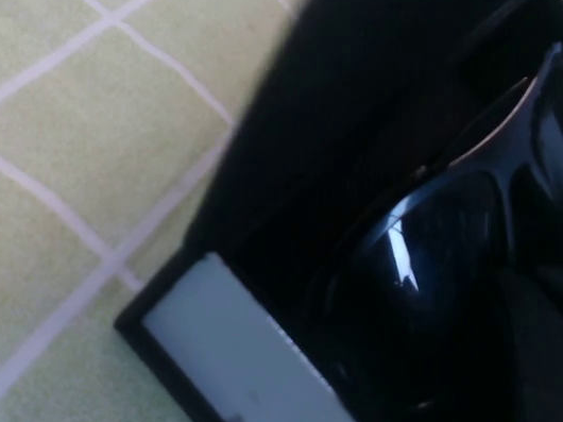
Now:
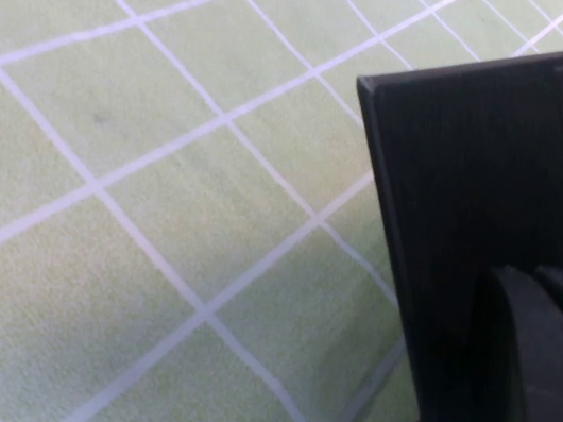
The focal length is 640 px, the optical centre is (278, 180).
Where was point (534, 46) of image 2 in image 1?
out of view
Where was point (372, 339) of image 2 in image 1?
[182, 142]
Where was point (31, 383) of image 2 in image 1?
out of view
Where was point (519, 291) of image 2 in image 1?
on the gripper
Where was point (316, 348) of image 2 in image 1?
[106, 155]
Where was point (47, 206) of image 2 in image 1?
out of view
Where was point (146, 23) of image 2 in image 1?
out of view
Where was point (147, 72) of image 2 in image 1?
out of view
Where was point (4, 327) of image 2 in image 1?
out of view
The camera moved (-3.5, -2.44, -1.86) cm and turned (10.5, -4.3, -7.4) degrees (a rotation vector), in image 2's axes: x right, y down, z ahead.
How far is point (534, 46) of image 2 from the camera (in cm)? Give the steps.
In image 1: out of view, so can't triangulate
Estimated depth ~ 31.2 cm
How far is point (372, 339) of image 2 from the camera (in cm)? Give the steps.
In image 1: (182, 142)
Lens distortion: small
Without the rotation = (182, 142) rotated by (-10.5, 4.3, 7.4) degrees = (228, 250)
Shift in x = 228 - 372 = -144 px
Pixels from centre = 228 - 278 = -50 px
Depth = (focal length * move right - pixels from centre * move ahead) / shift = (640 * (-3.5) - (-50) * (-1.86)) / (-144) = (-2240 - 93) / (-144) = -2333 / (-144) = 16.2 cm
